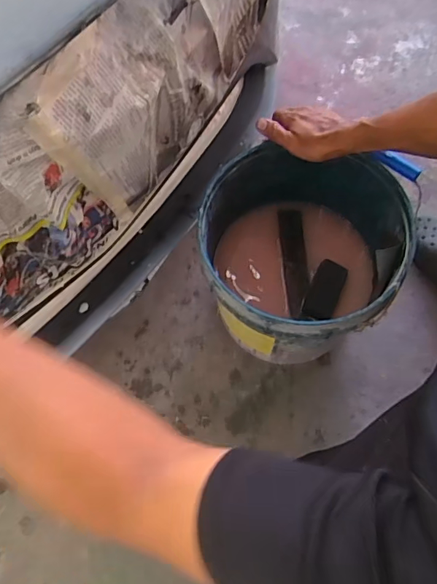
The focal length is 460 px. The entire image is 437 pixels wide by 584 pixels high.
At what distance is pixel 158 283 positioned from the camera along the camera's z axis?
101.1cm

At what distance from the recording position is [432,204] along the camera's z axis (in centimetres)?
106.5

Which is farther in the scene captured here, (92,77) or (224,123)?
(224,123)

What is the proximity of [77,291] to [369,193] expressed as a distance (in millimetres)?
492

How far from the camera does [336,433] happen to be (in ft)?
2.816

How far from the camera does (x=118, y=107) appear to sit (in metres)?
0.436

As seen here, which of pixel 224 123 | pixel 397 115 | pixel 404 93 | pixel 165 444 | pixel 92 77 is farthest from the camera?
pixel 404 93

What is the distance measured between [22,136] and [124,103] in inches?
4.27

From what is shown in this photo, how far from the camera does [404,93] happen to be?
1.157 metres

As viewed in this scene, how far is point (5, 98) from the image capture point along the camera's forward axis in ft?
1.158

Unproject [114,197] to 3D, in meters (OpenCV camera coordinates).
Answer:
(-0.129, -0.117, 0.565)

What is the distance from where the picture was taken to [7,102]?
1.166ft

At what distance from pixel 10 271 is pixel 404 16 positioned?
4.351ft

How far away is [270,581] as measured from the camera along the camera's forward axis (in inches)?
8.98

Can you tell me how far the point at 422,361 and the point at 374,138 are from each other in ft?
1.615

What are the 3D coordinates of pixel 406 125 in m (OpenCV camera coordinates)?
(0.231, -0.204, 0.562)

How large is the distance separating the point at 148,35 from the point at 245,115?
43.6cm

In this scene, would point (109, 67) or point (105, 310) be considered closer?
point (109, 67)

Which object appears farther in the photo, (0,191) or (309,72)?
(309,72)

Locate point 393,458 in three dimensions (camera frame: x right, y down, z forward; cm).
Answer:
(21.2, 20.1, 55.4)

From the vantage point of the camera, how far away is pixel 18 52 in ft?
1.101

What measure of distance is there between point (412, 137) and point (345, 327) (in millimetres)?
255

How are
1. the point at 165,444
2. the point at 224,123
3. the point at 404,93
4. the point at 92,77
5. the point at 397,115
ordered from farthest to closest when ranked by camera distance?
1. the point at 404,93
2. the point at 224,123
3. the point at 397,115
4. the point at 92,77
5. the point at 165,444
